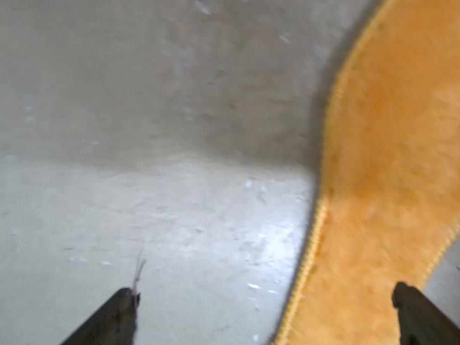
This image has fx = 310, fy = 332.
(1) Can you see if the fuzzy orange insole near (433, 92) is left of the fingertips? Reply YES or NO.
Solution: NO
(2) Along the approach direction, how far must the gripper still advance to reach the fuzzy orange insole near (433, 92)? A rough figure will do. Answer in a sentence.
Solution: Along where the gripper points, the separation between its tips and the fuzzy orange insole near (433, 92) is 0.06 m.
